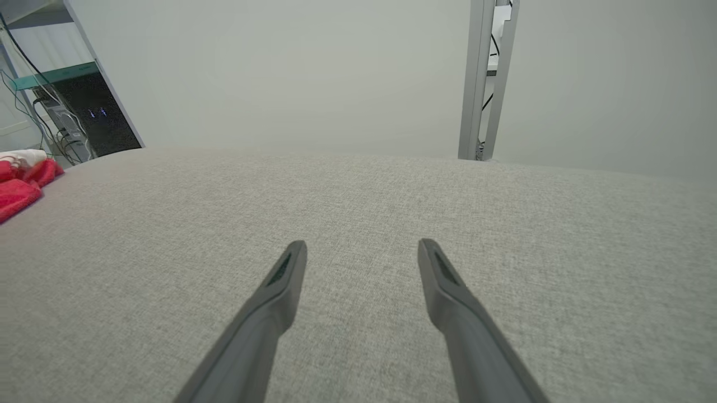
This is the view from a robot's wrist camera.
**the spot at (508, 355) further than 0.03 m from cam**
yes

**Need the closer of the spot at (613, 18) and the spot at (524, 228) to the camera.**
the spot at (524, 228)

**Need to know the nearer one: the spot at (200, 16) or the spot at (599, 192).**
the spot at (599, 192)

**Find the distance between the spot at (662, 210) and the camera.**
0.176 m

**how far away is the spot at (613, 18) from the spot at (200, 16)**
0.714 m

